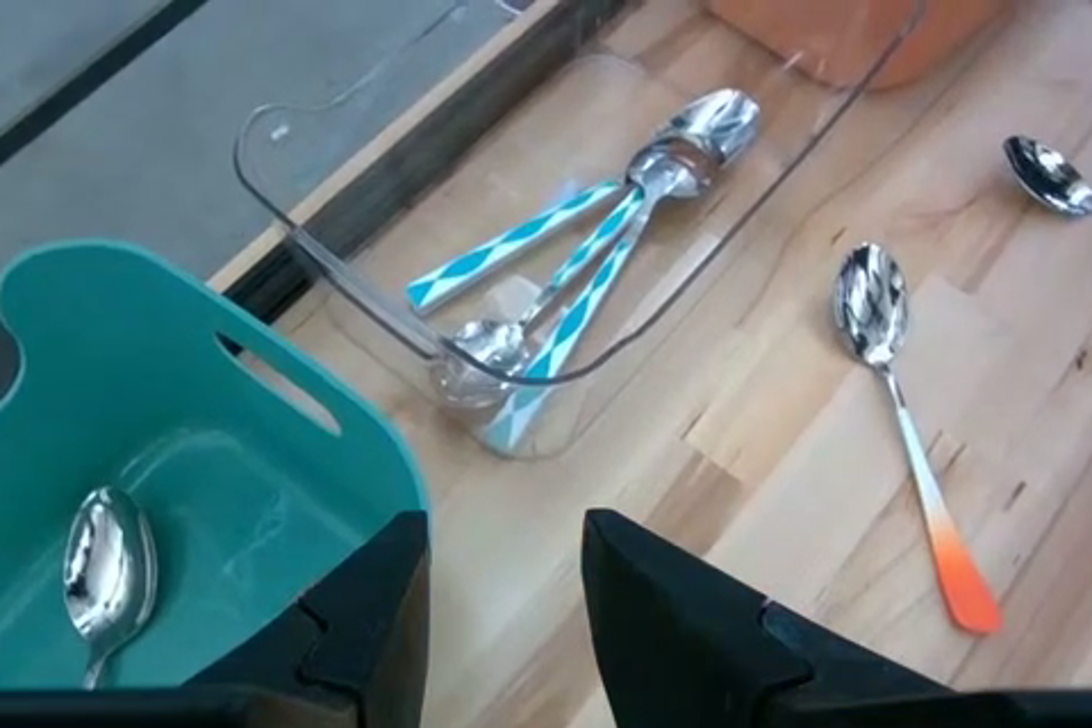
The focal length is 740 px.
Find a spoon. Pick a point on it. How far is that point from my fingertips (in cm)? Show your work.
Where the fingertips would meet: pixel (507, 546), depth ≈ 11.0 cm
Spoon: pixel (870, 296), depth ≈ 32.8 cm
Forward = object depth − fingertip depth = 32.8 − 11.0 = 21.8 cm
Right of the fingertips ≈ 18.3 cm
Down from the fingertips ≈ -7.3 cm
Distance = √(forward² + right² + down²) = √(21.8² + 18.3² + (-7.3)²) = 29.4 cm
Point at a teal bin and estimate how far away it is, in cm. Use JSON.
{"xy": [267, 481], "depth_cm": 33.0}
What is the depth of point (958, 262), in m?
0.353
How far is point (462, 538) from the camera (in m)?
0.319
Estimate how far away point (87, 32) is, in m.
1.675
